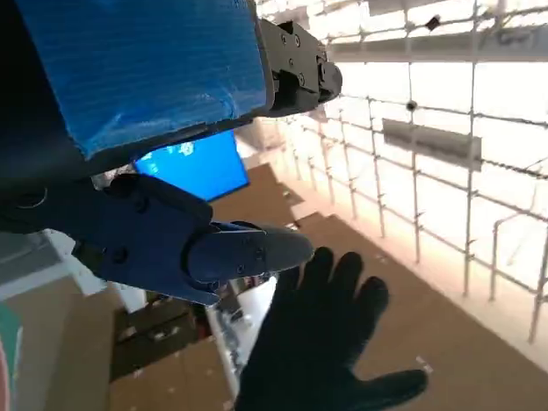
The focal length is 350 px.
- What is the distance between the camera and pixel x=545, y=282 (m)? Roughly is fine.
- 2.3 m
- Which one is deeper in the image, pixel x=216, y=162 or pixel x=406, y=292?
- Pixel x=406, y=292
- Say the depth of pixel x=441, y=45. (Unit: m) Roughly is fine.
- 2.3 m
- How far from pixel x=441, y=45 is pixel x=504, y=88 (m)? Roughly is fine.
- 0.5 m
